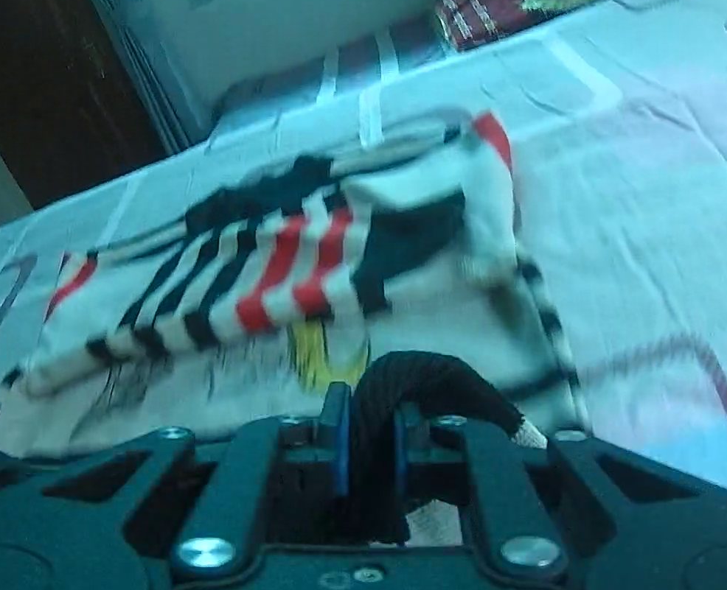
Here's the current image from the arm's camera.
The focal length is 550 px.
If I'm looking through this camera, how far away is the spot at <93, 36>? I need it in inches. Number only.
75.1
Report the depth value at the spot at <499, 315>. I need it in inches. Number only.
11.9
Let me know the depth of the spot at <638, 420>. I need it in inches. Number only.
9.0
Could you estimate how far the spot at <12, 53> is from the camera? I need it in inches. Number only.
75.3
